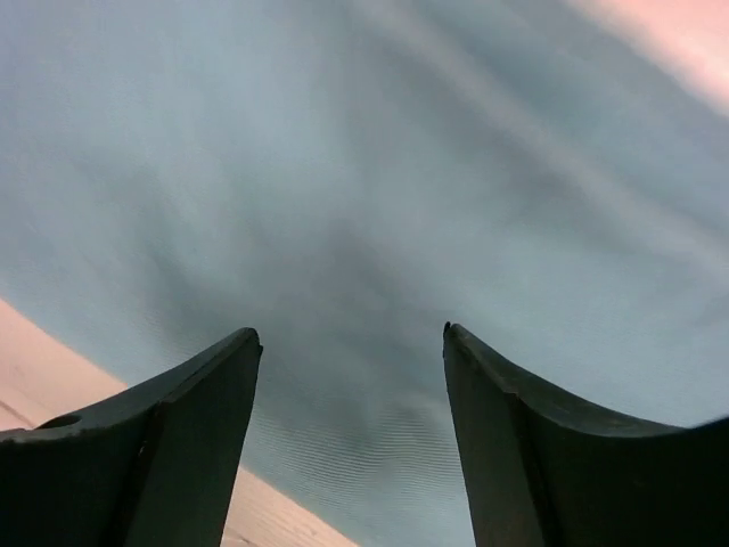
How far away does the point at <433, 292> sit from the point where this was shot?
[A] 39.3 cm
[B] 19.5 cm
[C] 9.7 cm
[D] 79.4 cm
B
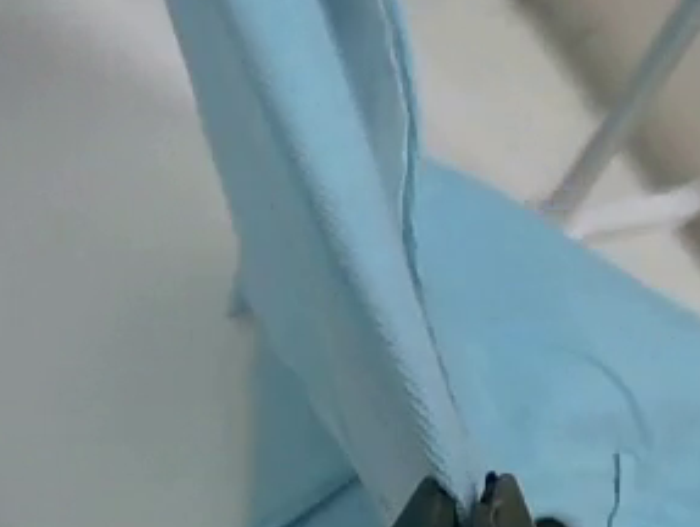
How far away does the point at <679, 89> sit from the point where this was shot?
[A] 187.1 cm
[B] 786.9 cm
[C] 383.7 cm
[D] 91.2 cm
D
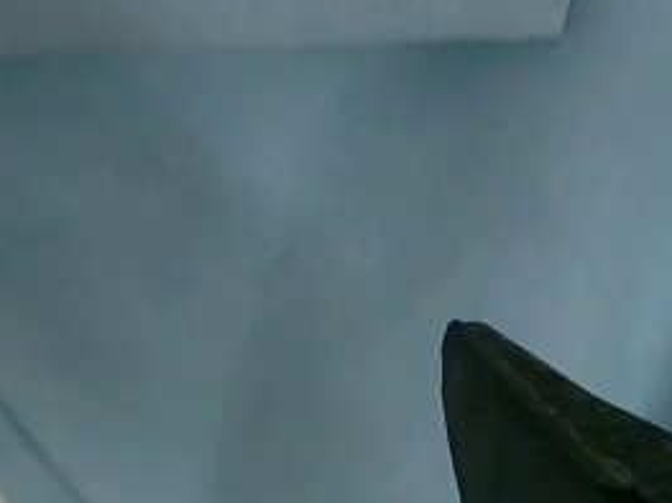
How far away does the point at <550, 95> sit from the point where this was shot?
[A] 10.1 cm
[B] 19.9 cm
B
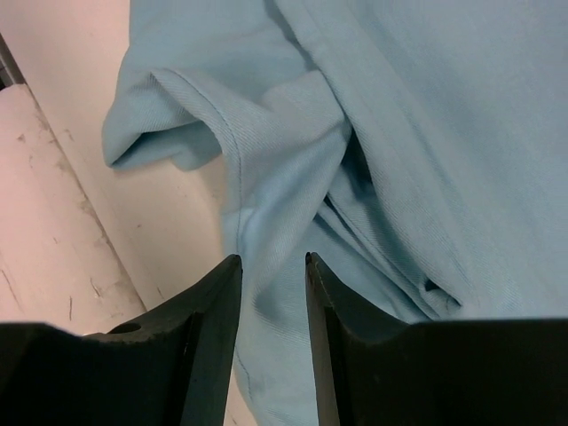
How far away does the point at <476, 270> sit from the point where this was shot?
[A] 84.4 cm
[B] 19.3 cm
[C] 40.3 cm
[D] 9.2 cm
B
